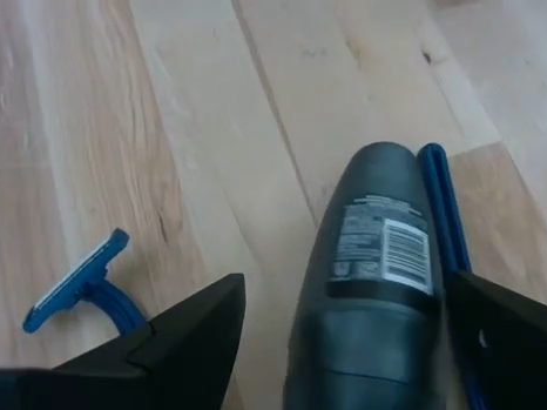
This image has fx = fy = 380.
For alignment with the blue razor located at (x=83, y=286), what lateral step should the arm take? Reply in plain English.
Centering the tool tip on the blue razor located at (x=83, y=286) calls for a sideways translation of 3.3 inches to the left.
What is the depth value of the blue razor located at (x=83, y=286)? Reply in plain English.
From where the picture was taken, the blue razor located at (x=83, y=286) is about 4.7 inches away.
